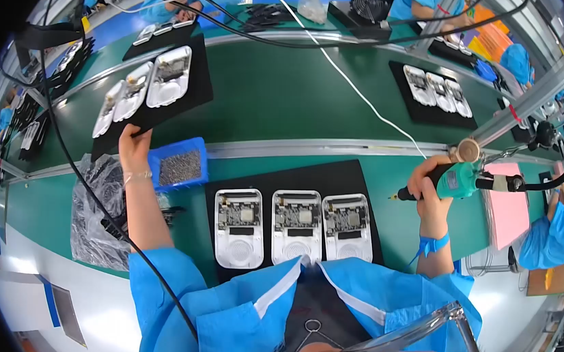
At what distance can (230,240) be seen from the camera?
0.39 meters

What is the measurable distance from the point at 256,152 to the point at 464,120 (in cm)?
70.2

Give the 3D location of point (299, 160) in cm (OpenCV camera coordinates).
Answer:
(3.8, -3.4, 45.4)

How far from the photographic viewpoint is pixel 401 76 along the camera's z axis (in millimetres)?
532

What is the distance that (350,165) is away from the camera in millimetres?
449

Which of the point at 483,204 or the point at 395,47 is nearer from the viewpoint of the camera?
the point at 483,204

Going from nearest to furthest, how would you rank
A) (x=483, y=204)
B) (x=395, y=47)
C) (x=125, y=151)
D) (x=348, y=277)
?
(x=348, y=277), (x=125, y=151), (x=483, y=204), (x=395, y=47)

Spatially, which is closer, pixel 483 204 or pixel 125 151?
pixel 125 151

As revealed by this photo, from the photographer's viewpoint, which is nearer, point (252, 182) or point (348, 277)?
point (348, 277)

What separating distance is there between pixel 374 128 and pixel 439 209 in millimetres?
501

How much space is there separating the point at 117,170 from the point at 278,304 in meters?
0.47

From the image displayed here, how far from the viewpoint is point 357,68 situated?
0.59 metres

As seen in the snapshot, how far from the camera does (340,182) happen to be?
1.401 feet

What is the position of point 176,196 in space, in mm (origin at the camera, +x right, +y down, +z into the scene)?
(-242, 46, 434)

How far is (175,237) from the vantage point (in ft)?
1.33

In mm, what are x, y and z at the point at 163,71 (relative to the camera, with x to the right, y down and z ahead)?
(-267, -233, 370)

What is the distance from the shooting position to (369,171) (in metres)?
0.45

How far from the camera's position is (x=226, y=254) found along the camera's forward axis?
38.4cm

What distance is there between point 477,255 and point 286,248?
64.14 inches

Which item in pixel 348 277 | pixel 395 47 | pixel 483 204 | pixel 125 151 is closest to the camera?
pixel 348 277

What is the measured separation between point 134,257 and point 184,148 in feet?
0.89

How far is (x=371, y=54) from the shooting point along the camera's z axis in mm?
585

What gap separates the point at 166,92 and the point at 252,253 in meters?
0.36
